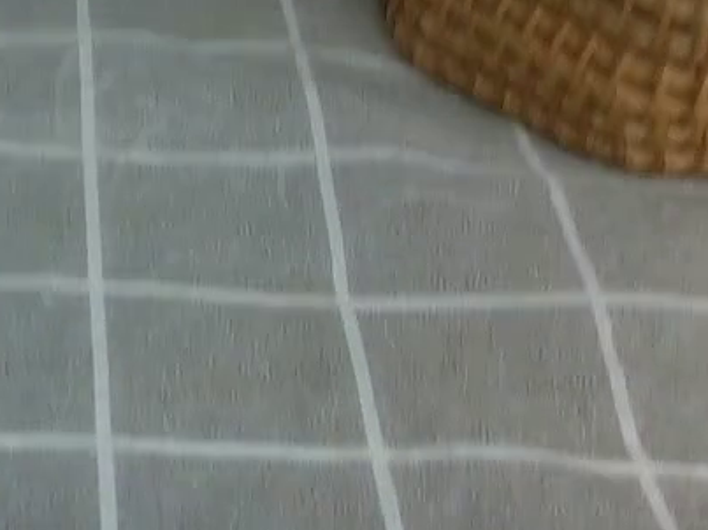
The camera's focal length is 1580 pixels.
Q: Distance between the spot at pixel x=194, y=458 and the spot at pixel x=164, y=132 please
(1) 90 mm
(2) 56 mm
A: 1
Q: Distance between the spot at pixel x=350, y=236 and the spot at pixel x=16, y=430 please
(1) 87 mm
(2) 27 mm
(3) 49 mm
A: 1
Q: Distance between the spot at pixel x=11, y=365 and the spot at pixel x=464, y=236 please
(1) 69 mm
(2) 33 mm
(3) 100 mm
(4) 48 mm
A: 3
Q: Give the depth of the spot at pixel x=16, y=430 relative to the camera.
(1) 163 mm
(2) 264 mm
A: 2
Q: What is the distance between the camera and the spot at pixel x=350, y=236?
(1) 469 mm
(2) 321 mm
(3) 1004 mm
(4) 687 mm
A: 2
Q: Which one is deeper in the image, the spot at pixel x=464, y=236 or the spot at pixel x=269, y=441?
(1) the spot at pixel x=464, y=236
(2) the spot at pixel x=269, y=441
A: 1
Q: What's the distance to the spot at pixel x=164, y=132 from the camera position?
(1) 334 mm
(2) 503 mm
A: 1
